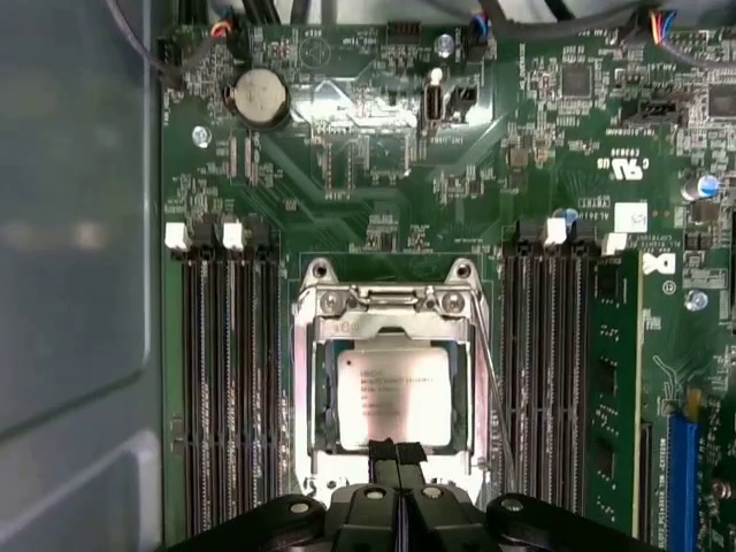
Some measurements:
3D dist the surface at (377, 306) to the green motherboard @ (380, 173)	52 millimeters
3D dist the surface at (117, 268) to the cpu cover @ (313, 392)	83 millimeters
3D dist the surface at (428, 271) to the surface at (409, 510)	92 millimeters
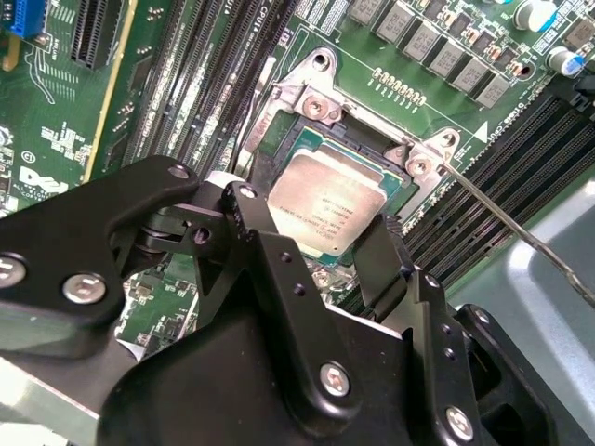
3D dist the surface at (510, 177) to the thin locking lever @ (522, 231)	50 millimeters
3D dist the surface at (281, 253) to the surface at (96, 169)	69 millimeters
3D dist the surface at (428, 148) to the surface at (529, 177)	45 millimeters
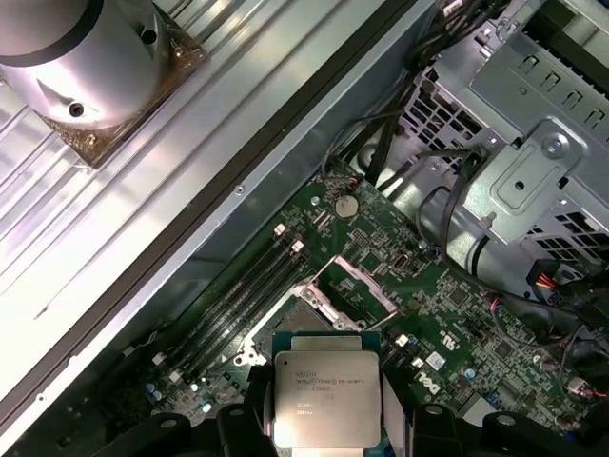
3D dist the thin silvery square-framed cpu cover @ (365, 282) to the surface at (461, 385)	117 millimeters
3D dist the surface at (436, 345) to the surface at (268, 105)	268 millimeters
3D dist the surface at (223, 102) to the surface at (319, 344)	289 millimeters
